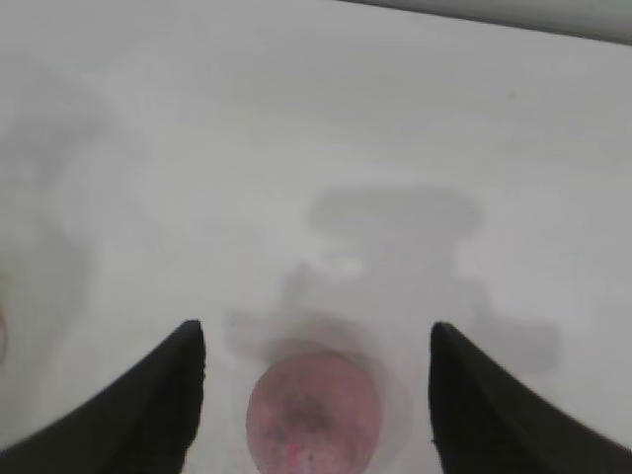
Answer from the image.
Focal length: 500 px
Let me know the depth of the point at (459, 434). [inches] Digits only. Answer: 4.0
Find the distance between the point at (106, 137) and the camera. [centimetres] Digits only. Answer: 29.5
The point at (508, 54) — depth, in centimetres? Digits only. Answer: 26.5
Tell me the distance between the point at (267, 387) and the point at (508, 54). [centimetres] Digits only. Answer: 20.6
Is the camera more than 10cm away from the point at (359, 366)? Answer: Yes.
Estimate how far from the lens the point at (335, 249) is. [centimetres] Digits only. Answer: 26.6
